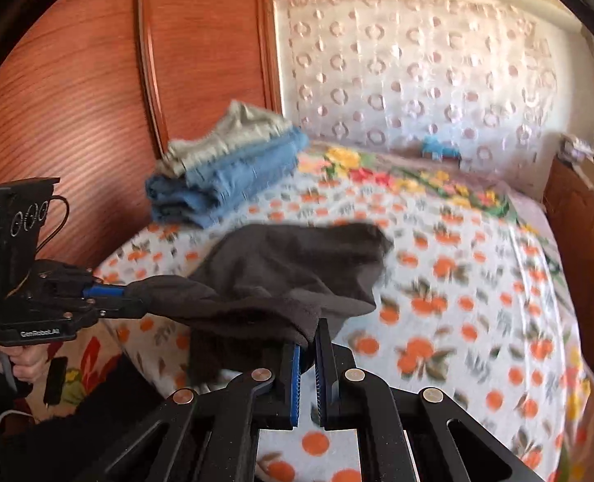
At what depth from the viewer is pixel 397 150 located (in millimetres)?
1893

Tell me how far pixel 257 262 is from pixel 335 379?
0.219 meters

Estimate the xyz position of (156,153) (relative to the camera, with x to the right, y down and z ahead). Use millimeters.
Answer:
(-521, -334, 807)

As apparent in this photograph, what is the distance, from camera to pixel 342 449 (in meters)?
0.134

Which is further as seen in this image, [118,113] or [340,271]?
[118,113]

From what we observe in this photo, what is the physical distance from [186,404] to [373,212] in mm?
366

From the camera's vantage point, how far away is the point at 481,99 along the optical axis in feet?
4.211

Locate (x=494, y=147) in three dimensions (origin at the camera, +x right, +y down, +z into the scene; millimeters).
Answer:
(1476, -753, 1408)

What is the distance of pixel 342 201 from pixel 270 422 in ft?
1.259

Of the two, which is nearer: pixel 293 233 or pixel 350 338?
pixel 350 338

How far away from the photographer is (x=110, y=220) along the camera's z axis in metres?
0.703

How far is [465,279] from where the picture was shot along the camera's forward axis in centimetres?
25.4

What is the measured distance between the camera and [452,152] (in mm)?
1579

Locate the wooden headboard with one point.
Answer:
[83, 106]

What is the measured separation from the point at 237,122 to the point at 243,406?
448 mm

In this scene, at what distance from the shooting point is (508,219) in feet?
2.574

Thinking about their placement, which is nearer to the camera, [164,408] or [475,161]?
[164,408]

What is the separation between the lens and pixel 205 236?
361 millimetres
